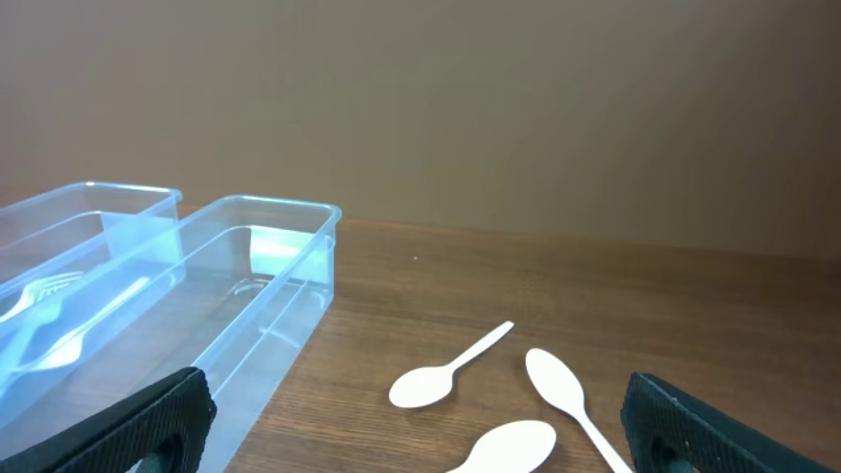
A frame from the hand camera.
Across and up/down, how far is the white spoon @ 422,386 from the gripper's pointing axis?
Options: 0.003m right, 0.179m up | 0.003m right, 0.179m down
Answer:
0.003m right, 0.179m down
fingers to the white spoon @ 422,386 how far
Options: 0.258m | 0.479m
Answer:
0.258m
